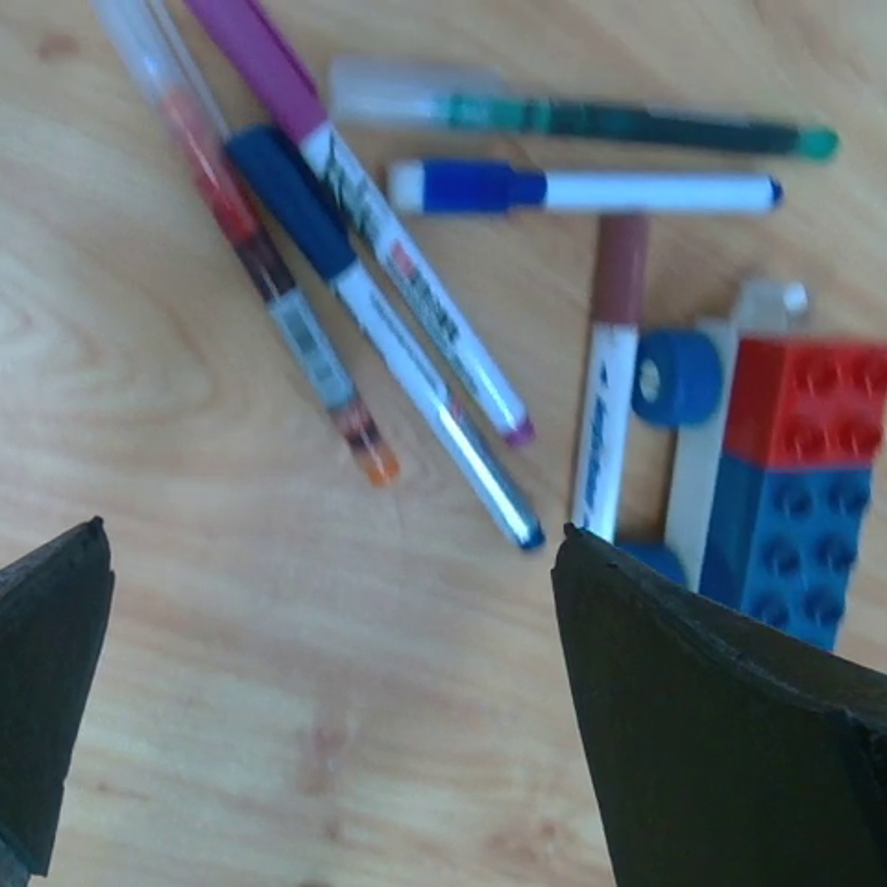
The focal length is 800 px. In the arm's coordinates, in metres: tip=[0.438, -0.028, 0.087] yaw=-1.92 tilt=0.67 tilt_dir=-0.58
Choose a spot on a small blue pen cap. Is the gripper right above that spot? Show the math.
Small blue pen cap: at (265, 157)
Spot straight below the gripper: (284, 448)
Offset right in the picture ~ -0.007 m
Offset up in the picture ~ 0.074 m
Picture right, in the arm's axes = (cos(yaw), sin(yaw)) = (cos(-1.92), sin(-1.92)) = (-0.342, -0.940)
Picture up, in the arm's axes = (-sin(yaw), cos(yaw)) = (0.940, -0.342)
Move = offset right * picture right + offset up * picture up = -0.007 * (-0.342, -0.940) + 0.074 * (0.940, -0.342) = (0.072, -0.019) m
Goal = tip + move = (0.438, -0.028) + (0.072, -0.019) = (0.510, -0.047) m
Length of the move = sqrt(0.072**2 + (-0.019)**2) = 0.074 m
Lined up (within 0.02 m)? 0.074 >= 0.02, so no
